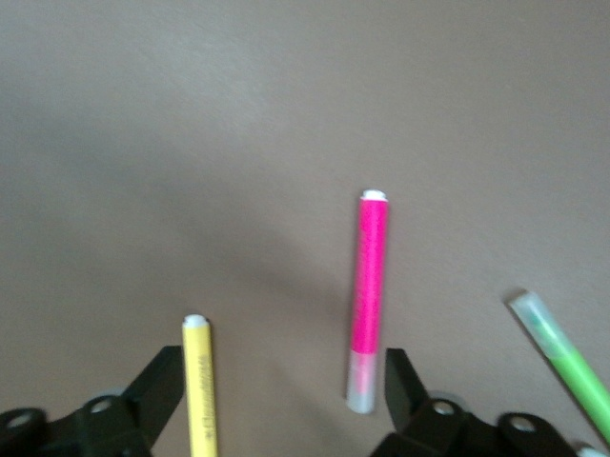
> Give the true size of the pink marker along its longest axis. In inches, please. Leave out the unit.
5.3
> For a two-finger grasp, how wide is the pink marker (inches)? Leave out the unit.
0.6
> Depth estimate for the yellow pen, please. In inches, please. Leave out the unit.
9.1
